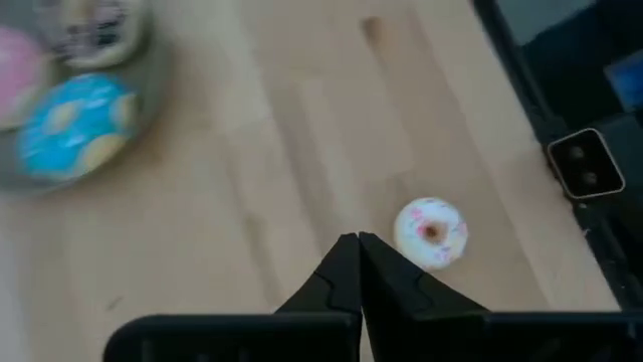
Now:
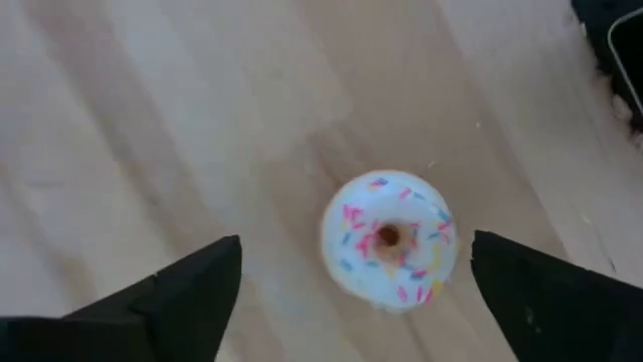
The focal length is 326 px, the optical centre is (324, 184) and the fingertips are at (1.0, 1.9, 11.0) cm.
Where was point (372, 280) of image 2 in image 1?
[422, 249]
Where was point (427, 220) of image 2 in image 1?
[452, 222]
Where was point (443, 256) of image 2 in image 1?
[458, 241]
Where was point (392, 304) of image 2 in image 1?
[434, 261]
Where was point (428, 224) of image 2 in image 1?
[453, 223]
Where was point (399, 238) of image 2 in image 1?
[437, 233]
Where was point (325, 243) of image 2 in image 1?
[397, 233]
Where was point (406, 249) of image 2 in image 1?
[440, 238]
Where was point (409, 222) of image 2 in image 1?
[443, 222]
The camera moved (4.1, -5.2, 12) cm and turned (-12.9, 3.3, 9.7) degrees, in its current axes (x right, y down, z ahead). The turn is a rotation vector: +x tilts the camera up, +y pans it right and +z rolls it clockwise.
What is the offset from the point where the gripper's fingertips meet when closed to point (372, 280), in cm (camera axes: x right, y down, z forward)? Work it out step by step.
Same point in image 1: (422, 249)
Lens distortion: small
Without the rotation = (422, 249) rotated by (12.9, -3.3, -9.7) degrees = (404, 159)
Disparity in y = 159 - 280 = -121 px
Pixels from centre = 159 - 184 = -25 px
Depth = (focal length * move down - pixels from centre * move ahead) / disparity = (326 * (-5.2) - (-25) * 12) / (-121) = (-1695.2 - (-300)) / (-121) = -1395.2 / (-121) = 11.5 cm
Right of the camera = (x - centre x) * depth / focal length = (372 - 324) * 11.5 / 326 = 1.7 cm
Down from the camera = (y - centre y) * depth / focal length = (280 - 184) * 11.5 / 326 = 3.4 cm
From the fingertips = (right, down, depth) - fingertips = (1.7, 3.4, 11.5) - (1.0, 1.9, 11.0) = (0.7, 1.5, 0.5) cm
Between the fingers? maybe
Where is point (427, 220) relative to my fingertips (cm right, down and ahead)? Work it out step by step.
Same point in image 1: (452, 222)
Lens distortion: small
Without the rotation = (452, 222) rotated by (12.9, -3.3, -9.7) degrees = (430, 128)
Disparity in y = 128 - 220 = -92 px
Pixels from centre = 128 - 184 = -56 px
Depth = (focal length * move down - pixels from centre * move ahead) / disparity = (326 * (-5.2) - (-56) * 12) / (-92) = (-1695.2 - (-672)) / (-92) = -1023.2 / (-92) = 11.1 cm
Right of the camera = (x - centre x) * depth / focal length = (427 - 324) * 11.1 / 326 = 3.5 cm
Down from the camera = (y - centre y) * depth / focal length = (220 - 184) * 11.1 / 326 = 1.2 cm
From the fingertips = (right, down, depth) - fingertips = (3.5, 1.2, 11.1) - (1.0, 1.9, 11.0) = (2.5, -0.7, 0.1) cm
Between the fingers? maybe
